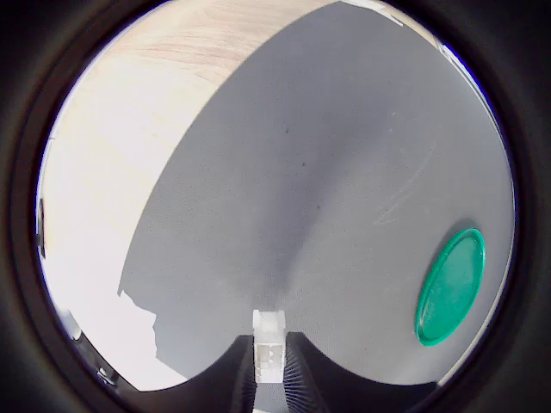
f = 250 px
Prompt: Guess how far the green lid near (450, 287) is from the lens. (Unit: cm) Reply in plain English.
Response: The estimated depth of the green lid near (450, 287) from the camera is 10.1 centimetres.

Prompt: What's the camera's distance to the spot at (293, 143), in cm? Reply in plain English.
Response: The z-distance from the camera to the spot at (293, 143) is 10.5 centimetres.

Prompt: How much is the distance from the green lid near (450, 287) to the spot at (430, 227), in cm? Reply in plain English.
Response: Going straight from the green lid near (450, 287) to the spot at (430, 227) covers 4.9 centimetres.

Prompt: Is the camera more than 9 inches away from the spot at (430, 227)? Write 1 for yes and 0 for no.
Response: 0

